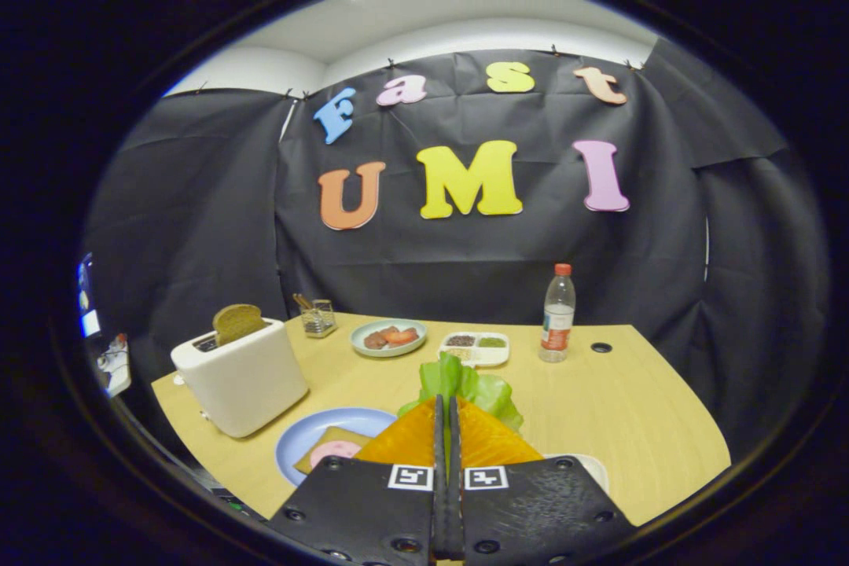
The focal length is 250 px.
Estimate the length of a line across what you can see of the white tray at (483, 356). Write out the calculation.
True span ≈ 16.9 cm
Edge pixels: (439, 347), (509, 350)
Span in the image = √((509 - 439)² + (350 - 347)²) = 70 px
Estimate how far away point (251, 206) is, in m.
0.79
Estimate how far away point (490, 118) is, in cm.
72.5
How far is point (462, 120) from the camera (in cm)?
75.0
